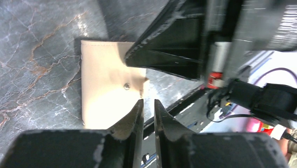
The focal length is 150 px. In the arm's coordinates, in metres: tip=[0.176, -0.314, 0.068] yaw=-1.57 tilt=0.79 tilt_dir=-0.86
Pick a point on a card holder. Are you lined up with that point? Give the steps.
Card holder: pixel (101, 77)
Where the gripper would land, going straight down: (124, 87)
Offset right in the picture ~ -0.026 m
Offset up in the picture ~ 0.018 m
Picture right, in the arm's axes = (cos(yaw), sin(yaw)) = (cos(-1.57), sin(-1.57)) = (0.001, -1.000)
Picture up, in the arm's axes = (-sin(yaw), cos(yaw)) = (1.000, 0.001)
Move = offset right * picture right + offset up * picture up = -0.026 * (0.001, -1.000) + 0.018 * (1.000, 0.001) = (0.018, 0.026) m
New position = tip + move = (0.176, -0.314) + (0.018, 0.026) = (0.194, -0.288) m
Distance to move = sqrt(0.018**2 + 0.026**2) = 0.032 m
Lined up (within 0.02 m)? 0.032 >= 0.02, so no
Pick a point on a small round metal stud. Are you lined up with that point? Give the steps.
Small round metal stud: pixel (127, 86)
Where the gripper would land, going straight down: (124, 87)
Offset right in the picture ~ 0.004 m
Offset up in the picture ~ 0.000 m
Picture right, in the arm's axes = (cos(yaw), sin(yaw)) = (cos(-1.57), sin(-1.57)) = (0.001, -1.000)
Picture up, in the arm's axes = (-sin(yaw), cos(yaw)) = (1.000, 0.001)
Move = offset right * picture right + offset up * picture up = 0.004 * (0.001, -1.000) + 0.000 * (1.000, 0.001) = (0.000, -0.004) m
New position = tip + move = (0.176, -0.314) + (0.000, -0.004) = (0.176, -0.318) m
Distance to move = sqrt(0.000**2 + (-0.004)**2) = 0.004 m
Lined up (within 0.02 m)? 0.004 < 0.02, so yes
